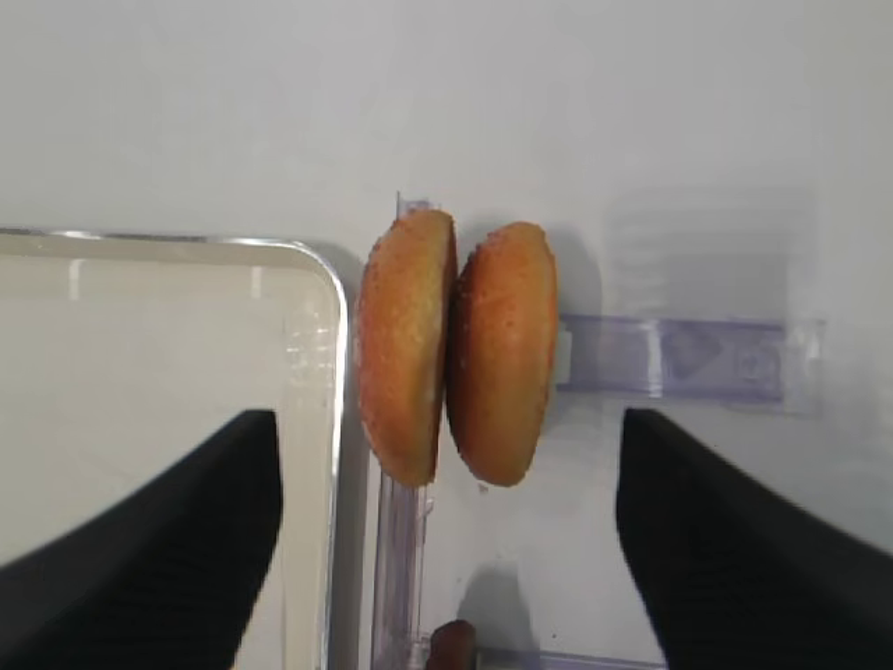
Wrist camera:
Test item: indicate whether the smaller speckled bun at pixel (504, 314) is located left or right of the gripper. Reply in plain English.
With respect to the fingers, the smaller speckled bun at pixel (504, 314) is located on the right.
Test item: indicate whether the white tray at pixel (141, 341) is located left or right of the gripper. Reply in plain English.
With respect to the fingers, the white tray at pixel (141, 341) is located on the left.
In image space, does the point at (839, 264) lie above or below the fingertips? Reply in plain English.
The point at (839, 264) appears above the fingertips in the picture.
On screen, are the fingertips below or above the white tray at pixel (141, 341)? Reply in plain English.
The fingertips appear below the white tray at pixel (141, 341) in the frame.
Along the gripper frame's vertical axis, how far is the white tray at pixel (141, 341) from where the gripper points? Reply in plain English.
For the arm to point straight at the white tray at pixel (141, 341), its up/down shift in the end effector's frame is 0.060 meters down.
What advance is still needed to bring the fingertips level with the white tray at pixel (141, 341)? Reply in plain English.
Depth-wise, along the approach, the white tray at pixel (141, 341) lies in front of the fingers by 0.186 meters.
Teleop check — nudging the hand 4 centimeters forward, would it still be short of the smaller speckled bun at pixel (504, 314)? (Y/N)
Y
